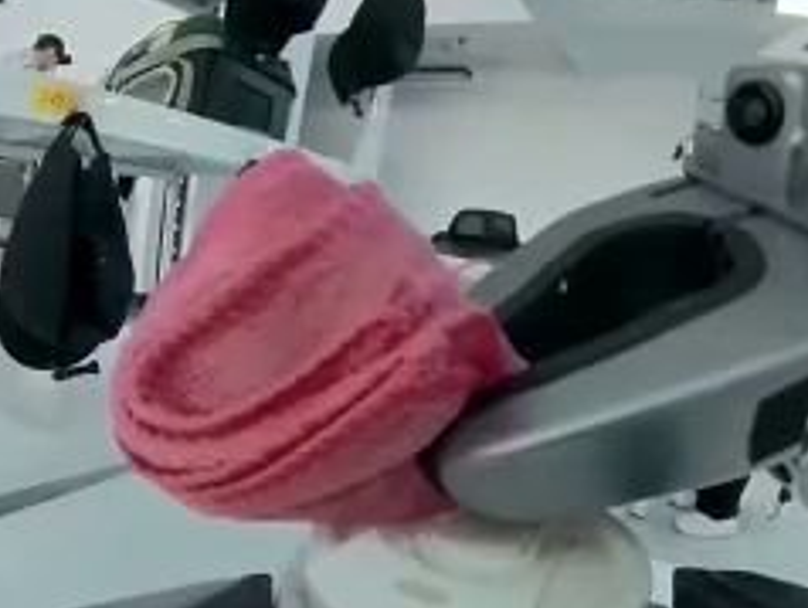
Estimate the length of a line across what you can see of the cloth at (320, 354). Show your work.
True span ~ 7.4 cm
Edges: (239, 518), (393, 211)
Span in the image = sqrt((393 - 239)**2 + (518 - 211)**2) = 343 px
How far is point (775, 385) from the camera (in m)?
0.102
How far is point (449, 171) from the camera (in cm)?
439.8
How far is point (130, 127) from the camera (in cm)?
50.2
